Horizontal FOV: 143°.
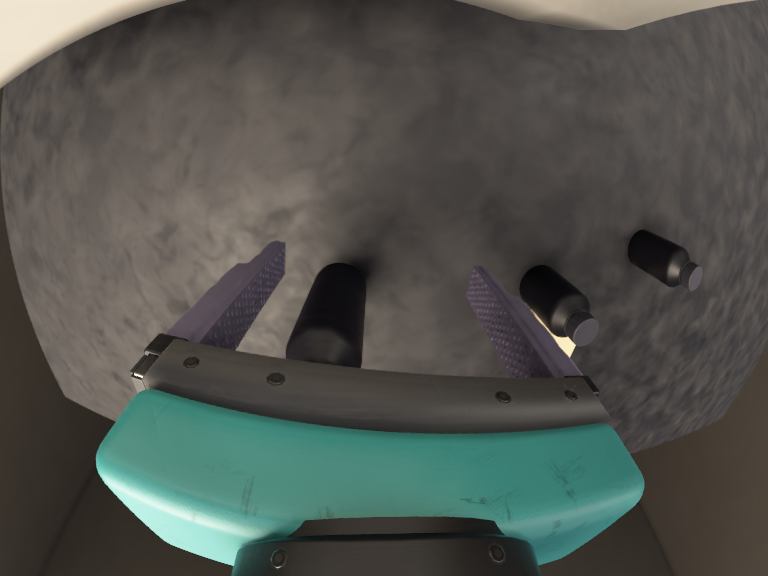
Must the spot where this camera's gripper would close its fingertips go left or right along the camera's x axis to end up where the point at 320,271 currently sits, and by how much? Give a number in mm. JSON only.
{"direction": "left", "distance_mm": 47}

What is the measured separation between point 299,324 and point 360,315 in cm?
4.2

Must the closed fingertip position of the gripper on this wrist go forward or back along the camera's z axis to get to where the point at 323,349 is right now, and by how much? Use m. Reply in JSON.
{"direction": "back", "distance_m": 0.055}

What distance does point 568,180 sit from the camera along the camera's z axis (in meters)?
0.22

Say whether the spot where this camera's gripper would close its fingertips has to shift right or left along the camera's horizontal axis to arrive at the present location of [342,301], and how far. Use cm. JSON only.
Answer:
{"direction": "left", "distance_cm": 2.2}

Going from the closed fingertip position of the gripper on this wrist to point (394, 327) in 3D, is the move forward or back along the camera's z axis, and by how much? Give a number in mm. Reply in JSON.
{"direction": "forward", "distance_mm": 68}

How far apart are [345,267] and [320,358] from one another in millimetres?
100

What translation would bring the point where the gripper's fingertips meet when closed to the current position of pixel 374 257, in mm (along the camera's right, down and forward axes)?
(-4, -12, 40)

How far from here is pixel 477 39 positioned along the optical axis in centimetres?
17.3

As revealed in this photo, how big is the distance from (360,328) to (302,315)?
0.116 ft

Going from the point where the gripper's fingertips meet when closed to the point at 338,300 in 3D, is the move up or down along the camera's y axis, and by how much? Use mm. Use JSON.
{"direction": "down", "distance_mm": 20}

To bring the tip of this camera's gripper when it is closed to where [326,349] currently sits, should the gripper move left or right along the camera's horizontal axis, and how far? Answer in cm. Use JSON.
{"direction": "left", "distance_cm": 2.6}

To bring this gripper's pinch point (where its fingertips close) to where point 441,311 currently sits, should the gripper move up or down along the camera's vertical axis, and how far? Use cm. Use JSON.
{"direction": "down", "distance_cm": 3.4}

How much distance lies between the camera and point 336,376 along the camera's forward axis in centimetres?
7.4

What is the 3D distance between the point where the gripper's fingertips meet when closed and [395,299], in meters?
0.06

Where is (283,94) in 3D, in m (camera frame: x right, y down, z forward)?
(-0.075, -0.144, 0.190)

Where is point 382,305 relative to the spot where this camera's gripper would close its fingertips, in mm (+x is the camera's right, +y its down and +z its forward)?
(2, 28, 58)

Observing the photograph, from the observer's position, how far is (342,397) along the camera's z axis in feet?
0.22

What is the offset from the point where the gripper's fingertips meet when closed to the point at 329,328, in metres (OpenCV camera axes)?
(-0.025, 0.034, -0.050)

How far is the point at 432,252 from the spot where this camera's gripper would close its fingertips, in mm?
60
